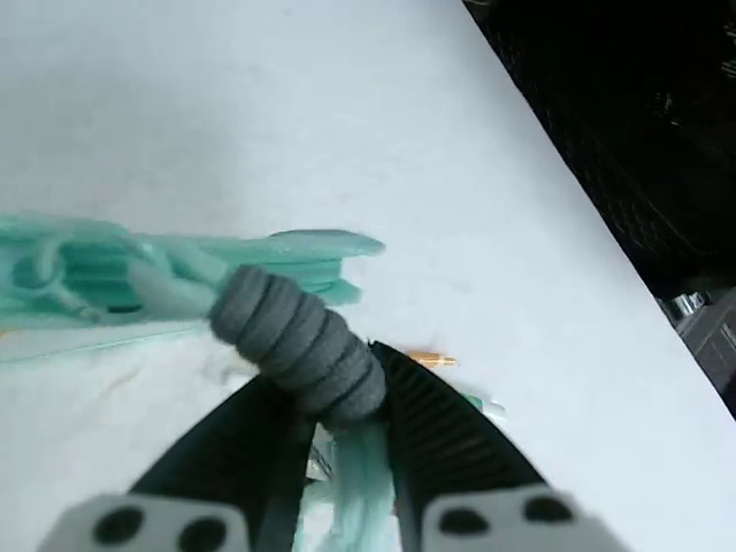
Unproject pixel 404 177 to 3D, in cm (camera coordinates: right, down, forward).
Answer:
(1.9, -7.8, 40.8)

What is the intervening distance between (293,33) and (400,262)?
0.194 metres

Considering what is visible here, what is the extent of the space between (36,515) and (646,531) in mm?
433

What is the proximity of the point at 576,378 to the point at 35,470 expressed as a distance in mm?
377

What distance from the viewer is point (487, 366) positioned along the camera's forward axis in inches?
15.61

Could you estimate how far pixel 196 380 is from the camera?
0.311 meters

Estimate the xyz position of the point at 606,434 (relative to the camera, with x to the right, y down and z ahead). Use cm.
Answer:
(18.7, 13.0, 43.0)

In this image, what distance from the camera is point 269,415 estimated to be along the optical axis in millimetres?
108

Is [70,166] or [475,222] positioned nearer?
[70,166]

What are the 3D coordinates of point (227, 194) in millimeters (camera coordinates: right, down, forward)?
(-102, -54, 346)

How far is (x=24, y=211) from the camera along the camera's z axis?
0.966 feet

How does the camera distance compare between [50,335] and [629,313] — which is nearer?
[50,335]

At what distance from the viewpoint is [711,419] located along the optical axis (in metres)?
0.483

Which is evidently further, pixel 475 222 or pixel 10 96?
pixel 475 222

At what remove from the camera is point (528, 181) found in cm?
46.1

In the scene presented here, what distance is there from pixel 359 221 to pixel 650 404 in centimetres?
30.4

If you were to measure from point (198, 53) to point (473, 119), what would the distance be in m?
0.227

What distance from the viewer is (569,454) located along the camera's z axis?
0.411 metres

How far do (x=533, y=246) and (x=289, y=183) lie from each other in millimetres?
214

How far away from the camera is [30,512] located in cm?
26.1

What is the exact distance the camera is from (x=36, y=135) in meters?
0.307
